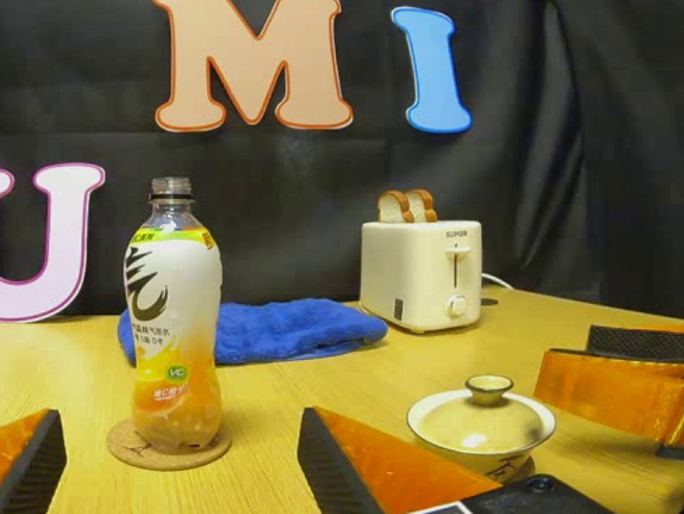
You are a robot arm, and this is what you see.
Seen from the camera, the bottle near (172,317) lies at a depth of 24.5 centimeters.
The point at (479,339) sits 56.1 centimeters from the camera.
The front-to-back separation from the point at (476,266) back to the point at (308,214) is 16.1 centimeters.
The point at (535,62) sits 84.8 centimeters from the camera.
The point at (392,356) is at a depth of 51.0 centimeters.
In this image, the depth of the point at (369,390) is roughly 40.8 centimeters.
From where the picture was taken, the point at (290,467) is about 26.7 centimeters away.
